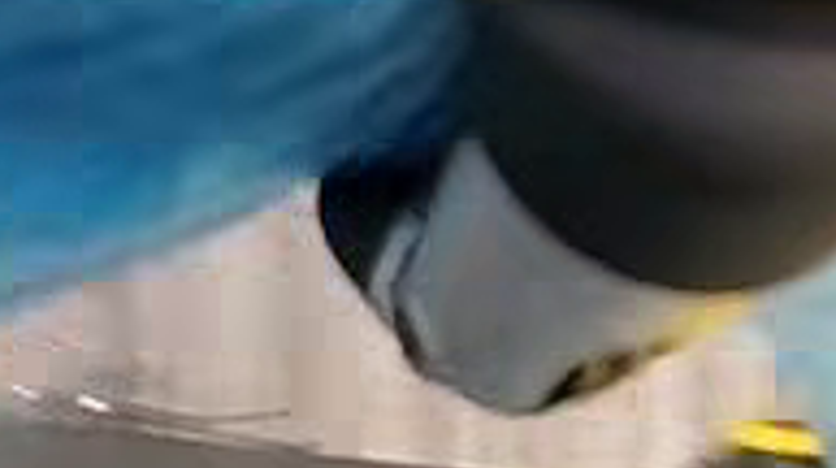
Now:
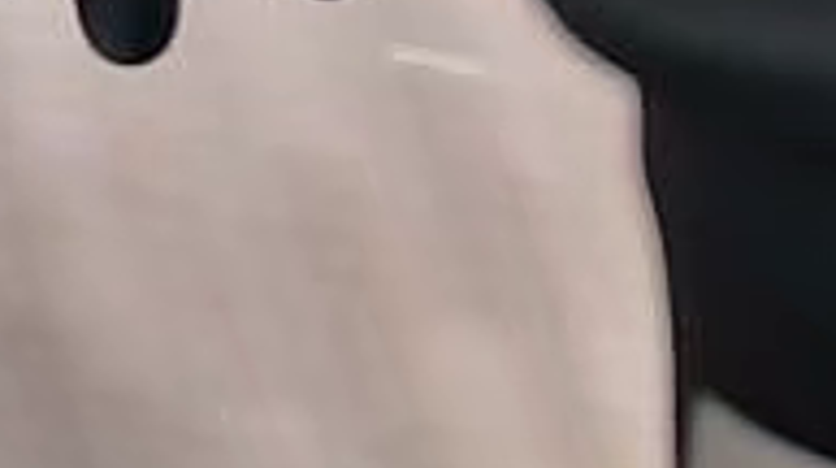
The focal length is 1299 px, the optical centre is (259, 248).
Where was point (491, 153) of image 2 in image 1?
hidden
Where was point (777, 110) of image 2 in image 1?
on the gripper
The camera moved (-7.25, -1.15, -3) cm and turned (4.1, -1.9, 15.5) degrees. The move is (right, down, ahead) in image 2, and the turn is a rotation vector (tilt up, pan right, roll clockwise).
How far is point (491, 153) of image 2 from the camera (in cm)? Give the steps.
In image 1: hidden, so can't triangulate
Estimated depth: about 76.0 cm
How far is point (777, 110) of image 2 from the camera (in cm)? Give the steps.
In image 1: it moves with the camera, so can't triangulate
Estimated depth: about 6.3 cm
